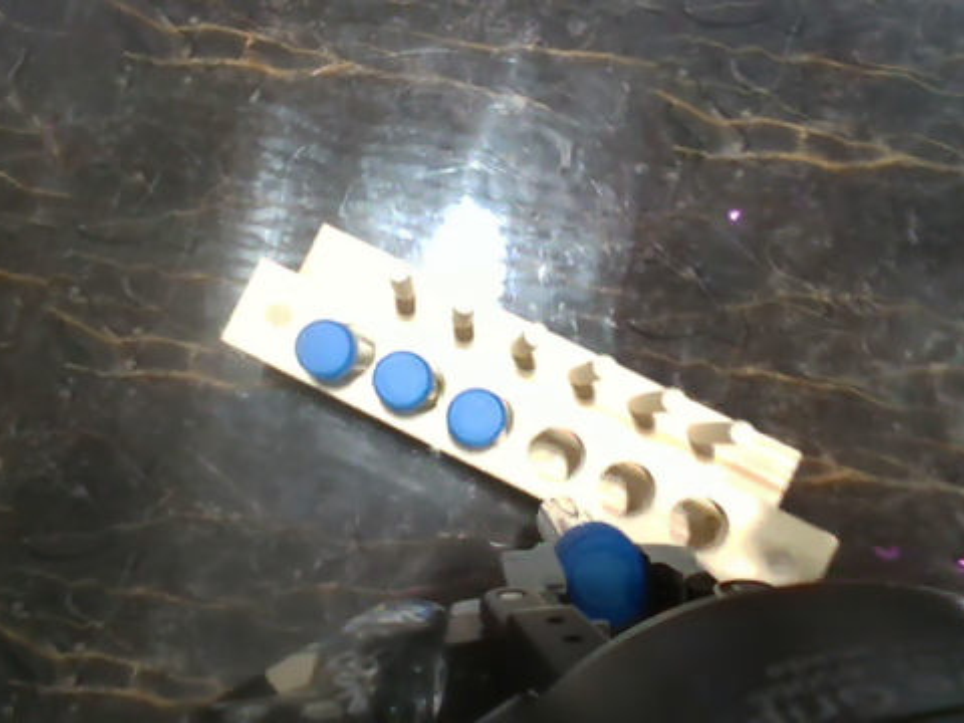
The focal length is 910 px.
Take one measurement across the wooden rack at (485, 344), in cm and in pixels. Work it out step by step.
Physical size ~ 23.5 cm
Edges: (251, 276), (836, 551)
Size in pixels = sqrt((836 - 251)**2 + (551 - 276)**2) = 646 px
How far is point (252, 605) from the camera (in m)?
0.41
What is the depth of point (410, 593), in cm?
41.4
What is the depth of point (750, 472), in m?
0.40
